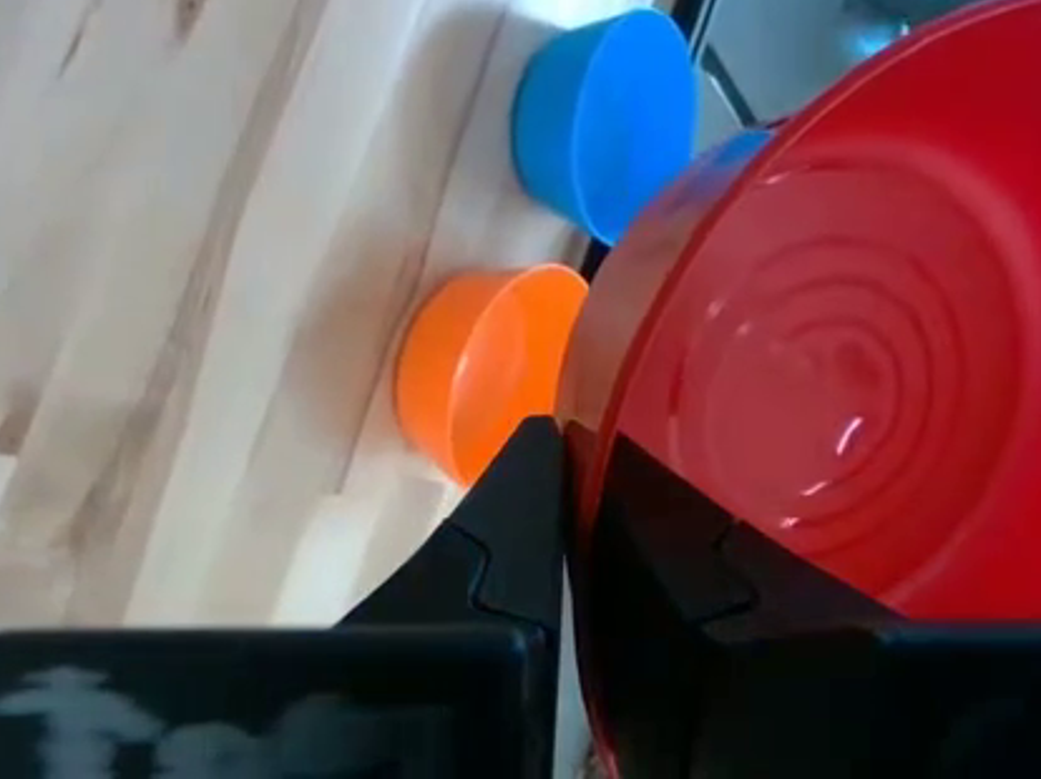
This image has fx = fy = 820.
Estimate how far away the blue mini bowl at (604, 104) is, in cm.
43.4
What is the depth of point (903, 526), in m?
0.141
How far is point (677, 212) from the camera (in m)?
0.097
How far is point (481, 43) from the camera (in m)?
0.380
